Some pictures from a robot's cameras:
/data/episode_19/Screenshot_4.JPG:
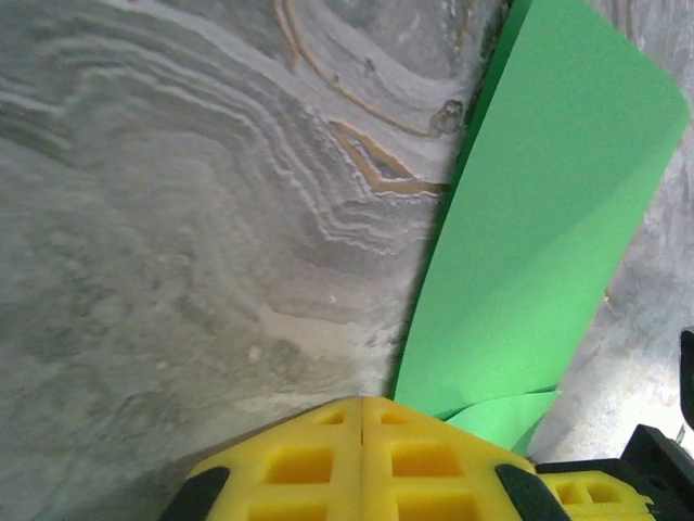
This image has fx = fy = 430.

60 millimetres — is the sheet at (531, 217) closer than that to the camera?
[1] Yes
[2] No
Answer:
2
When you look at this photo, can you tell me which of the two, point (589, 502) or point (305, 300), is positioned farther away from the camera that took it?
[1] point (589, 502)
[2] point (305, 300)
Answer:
1
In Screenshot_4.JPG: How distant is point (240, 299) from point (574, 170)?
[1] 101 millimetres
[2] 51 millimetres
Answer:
1
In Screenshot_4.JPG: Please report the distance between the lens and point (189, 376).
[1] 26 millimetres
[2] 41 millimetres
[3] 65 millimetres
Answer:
3
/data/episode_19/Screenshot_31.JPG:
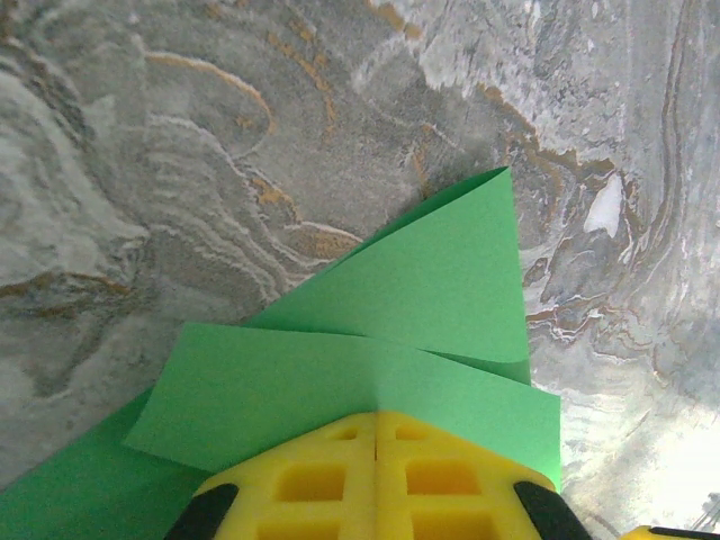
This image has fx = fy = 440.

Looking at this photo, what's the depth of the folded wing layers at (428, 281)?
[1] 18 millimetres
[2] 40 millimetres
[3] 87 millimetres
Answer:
3
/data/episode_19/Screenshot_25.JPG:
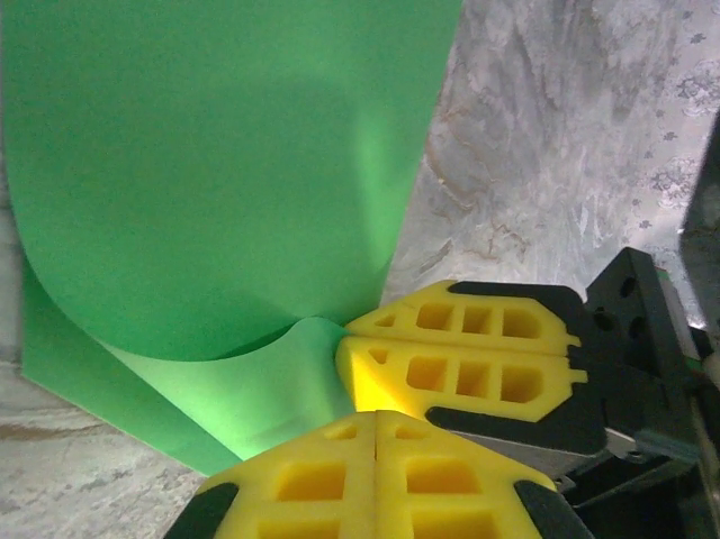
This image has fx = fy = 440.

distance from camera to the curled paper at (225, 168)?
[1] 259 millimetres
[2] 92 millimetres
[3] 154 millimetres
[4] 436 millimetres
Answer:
2
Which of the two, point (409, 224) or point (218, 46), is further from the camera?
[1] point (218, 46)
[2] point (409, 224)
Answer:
2
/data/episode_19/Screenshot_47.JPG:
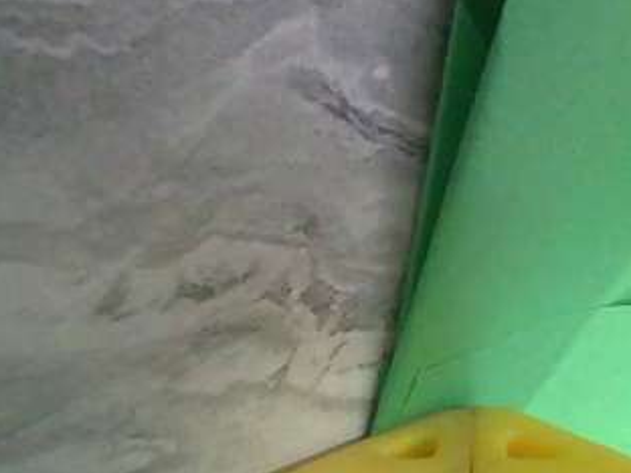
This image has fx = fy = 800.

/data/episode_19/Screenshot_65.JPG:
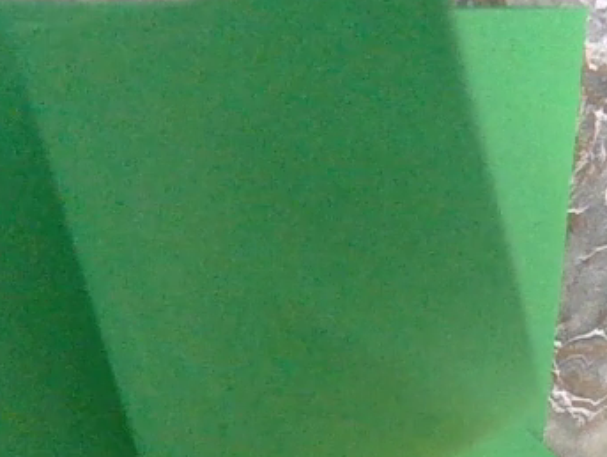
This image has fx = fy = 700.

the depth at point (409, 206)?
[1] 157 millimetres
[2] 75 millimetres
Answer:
2
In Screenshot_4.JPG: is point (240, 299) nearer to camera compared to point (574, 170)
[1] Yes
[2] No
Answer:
1
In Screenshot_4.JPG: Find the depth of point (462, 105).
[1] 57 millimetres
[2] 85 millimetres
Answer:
2
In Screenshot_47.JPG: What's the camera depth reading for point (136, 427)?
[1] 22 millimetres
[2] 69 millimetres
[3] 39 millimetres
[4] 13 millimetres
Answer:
2
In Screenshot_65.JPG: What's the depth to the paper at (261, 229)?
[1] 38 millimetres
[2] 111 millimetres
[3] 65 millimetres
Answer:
3
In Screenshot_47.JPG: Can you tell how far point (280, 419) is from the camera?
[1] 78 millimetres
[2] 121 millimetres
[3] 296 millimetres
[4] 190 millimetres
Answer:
1
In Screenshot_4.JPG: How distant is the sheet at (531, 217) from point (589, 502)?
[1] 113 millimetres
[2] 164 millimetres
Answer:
1
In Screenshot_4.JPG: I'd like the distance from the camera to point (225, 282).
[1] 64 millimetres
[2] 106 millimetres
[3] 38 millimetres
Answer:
1
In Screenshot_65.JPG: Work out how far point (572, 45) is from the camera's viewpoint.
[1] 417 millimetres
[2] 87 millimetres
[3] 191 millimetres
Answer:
2
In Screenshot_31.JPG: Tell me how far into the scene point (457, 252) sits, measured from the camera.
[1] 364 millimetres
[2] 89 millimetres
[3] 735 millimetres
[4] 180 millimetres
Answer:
2
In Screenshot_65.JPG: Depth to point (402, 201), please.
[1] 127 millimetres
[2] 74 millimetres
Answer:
2
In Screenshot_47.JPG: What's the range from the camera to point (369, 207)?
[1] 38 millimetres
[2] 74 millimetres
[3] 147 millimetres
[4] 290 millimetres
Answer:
2
